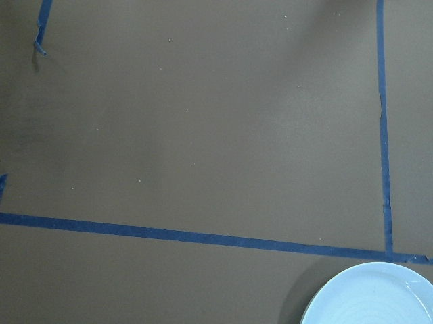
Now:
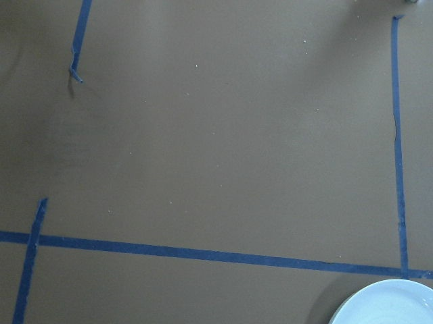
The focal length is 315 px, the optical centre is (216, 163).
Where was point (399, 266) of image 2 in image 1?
[383, 249]
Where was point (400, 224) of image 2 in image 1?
[385, 205]
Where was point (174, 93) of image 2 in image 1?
[145, 67]
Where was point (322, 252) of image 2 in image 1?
[300, 234]
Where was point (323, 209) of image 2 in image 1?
[302, 189]
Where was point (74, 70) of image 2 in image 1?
[39, 43]
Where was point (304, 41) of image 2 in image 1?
[285, 16]
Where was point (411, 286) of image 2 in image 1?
[394, 269]
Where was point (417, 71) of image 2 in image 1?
[404, 48]
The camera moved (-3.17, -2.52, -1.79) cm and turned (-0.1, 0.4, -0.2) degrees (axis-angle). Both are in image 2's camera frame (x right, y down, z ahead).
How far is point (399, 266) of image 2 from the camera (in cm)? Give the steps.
In image 1: (383, 249)
Lens distortion: small
Corrected for the turn = (383, 249) rotated by (0.1, -0.4, 0.2) degrees = (380, 249)
Disparity in x = 380 - 399 = -19 px
Pixels from centre = 380 - 216 = 164 px
Depth = (focal length · move right - pixels from centre · move ahead) / disparity = (315 · (-3.17) - 164 · (-1.79)) / (-19) = (-998.55 - (-293.56)) / (-19) = -704.99 / (-19) = 37.1 cm
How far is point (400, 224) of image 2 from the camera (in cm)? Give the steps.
In image 1: (385, 205)
Lens distortion: small
Corrected for the turn = (385, 205) rotated by (0.1, -0.4, 0.2) degrees = (382, 205)
Disparity in y = 205 - 224 = -19 px
Pixels from centre = 205 - 163 = 42 px
Depth = (focal length · move down - pixels from centre · move ahead) / disparity = (315 · (-2.52) - 42 · (-1.79)) / (-19) = (-793.8 - (-75.18)) / (-19) = -718.62 / (-19) = 37.8 cm
